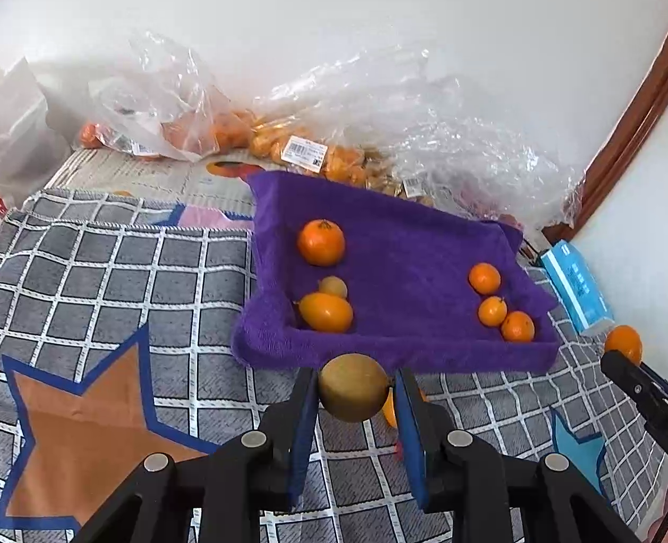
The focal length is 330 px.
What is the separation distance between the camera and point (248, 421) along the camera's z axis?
0.617ft

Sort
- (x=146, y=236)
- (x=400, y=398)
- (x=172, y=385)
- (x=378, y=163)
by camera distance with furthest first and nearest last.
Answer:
(x=378, y=163), (x=146, y=236), (x=172, y=385), (x=400, y=398)

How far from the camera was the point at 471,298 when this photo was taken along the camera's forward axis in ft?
1.153

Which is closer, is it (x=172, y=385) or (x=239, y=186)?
(x=172, y=385)

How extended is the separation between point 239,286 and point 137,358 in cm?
10.1

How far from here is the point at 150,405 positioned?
0.560 ft

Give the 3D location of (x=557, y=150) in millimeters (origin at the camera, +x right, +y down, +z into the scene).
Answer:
(462, -267, 536)

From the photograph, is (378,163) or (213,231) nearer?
(213,231)

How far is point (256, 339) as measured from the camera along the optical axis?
0.690 feet

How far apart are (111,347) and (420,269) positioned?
30.9 centimetres

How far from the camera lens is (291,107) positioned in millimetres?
387

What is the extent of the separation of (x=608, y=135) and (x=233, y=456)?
861 millimetres

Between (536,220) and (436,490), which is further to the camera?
(536,220)

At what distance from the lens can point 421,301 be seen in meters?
0.320

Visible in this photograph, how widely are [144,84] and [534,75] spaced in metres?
0.586

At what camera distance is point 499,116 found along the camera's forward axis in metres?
0.485

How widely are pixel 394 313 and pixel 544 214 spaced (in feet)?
1.492

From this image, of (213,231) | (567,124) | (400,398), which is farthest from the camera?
(567,124)

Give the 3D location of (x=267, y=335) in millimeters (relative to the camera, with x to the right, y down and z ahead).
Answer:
(-44, 41, 206)

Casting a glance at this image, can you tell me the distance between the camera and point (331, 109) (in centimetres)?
39.7

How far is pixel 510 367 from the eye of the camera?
29.5cm

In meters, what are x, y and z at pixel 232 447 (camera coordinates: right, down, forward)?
(-0.026, 0.044, 0.071)

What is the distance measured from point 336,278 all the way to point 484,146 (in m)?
0.288
